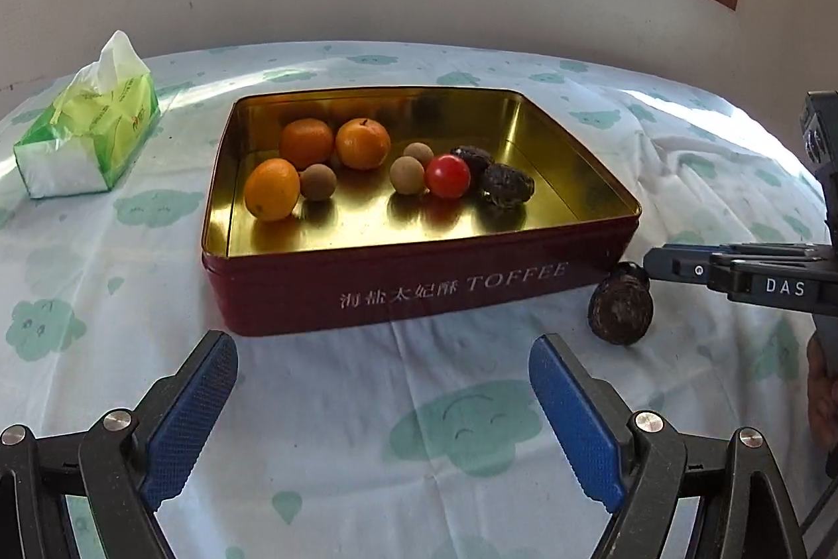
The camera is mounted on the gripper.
Q1. To drag the red tomato at x=448, y=176 away from the green tissue pack, should I pull it rightward in the picture? Answer in JSON.
A1. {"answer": "yes"}

Q2. If the image were rotated 90 degrees counterclockwise, would the green tissue pack be below or above the red tomato at x=448, y=176? Answer in JSON.
A2. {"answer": "below"}

